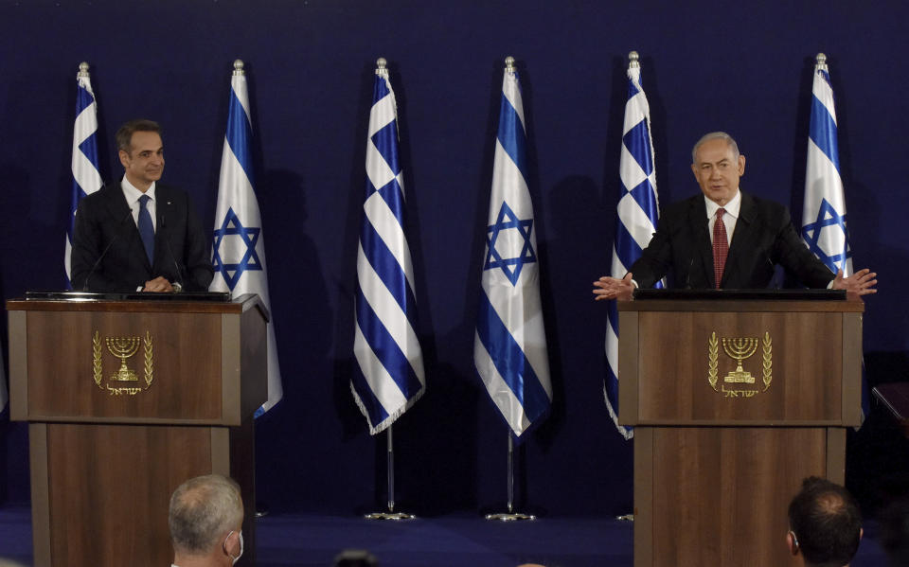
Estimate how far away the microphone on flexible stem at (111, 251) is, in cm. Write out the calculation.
Opposite edges: (107, 198), (107, 292)
Actual size ≈ 37.1 cm
Size in pixels = 292 - 198 = 94 px
Focal length ≈ 2300 px
Depth = focal length × actual size / size in pixels = 2300 × 37.1 / 94 = 907.8 cm
